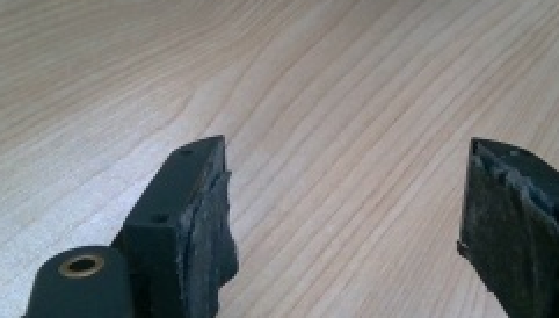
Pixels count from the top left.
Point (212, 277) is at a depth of 92mm.
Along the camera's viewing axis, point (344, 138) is 182mm out.
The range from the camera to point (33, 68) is 157mm.
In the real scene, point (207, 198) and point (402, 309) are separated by 98mm, point to point.
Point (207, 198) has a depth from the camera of 90mm.
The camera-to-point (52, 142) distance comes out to 150mm.
